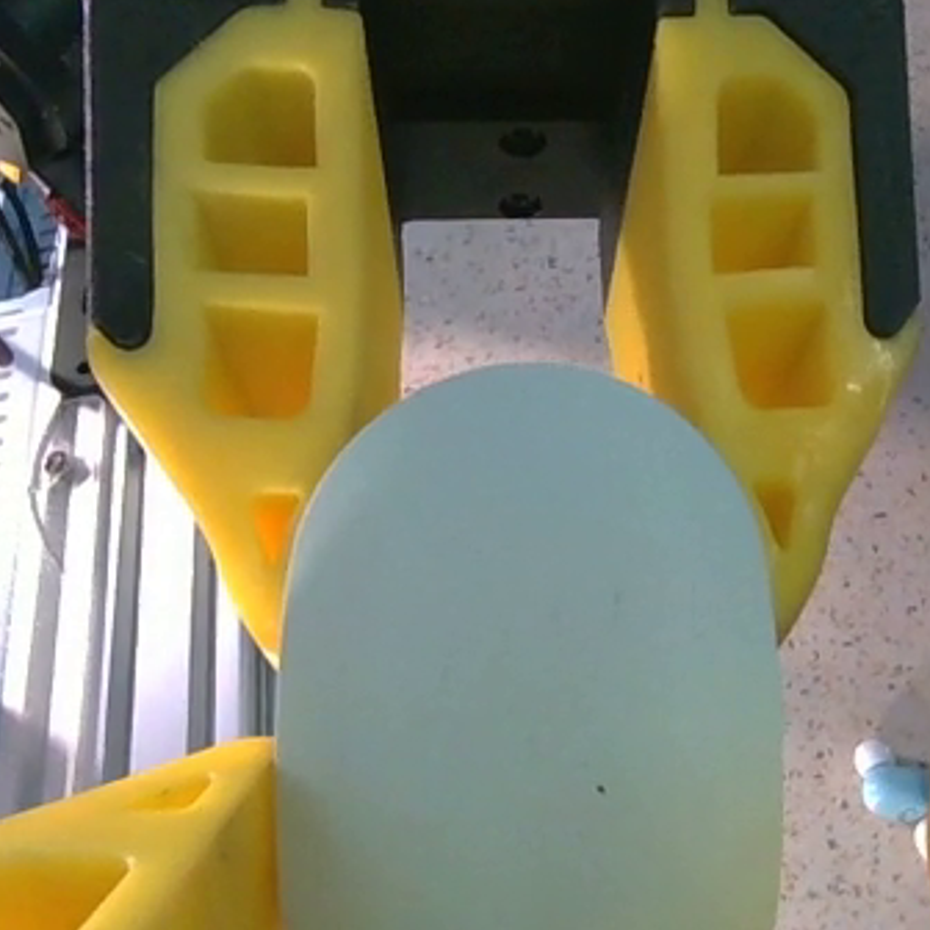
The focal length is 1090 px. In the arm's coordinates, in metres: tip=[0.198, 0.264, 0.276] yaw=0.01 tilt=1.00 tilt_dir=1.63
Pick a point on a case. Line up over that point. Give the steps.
Case: pixel (521, 685)
Going straight down, the gripper lands at: (623, 795)
Error right in the picture ≈ -0.007 m
Error up in the picture ≈ 0.006 m
Picture right, in the arm's axes = (cos(yaw), sin(yaw)) = (cos(0.01), sin(0.01)) = (1.000, 0.010)
Picture up, in the arm's axes = (-sin(yaw), cos(yaw)) = (-0.010, 1.000)
Move = error right × picture right + error up × picture up = -0.007 × (1.000, 0.010) + 0.006 × (-0.010, 1.000) = (-0.007, 0.006) m
New position = tip + move = (0.198, 0.264) + (-0.007, 0.006) = (0.191, 0.270) m
Distance to move = √((-0.007)² + 0.006²) = 0.009 m
Lined up before the move (within 0.02 m)? 0.009 < 0.02, so yes
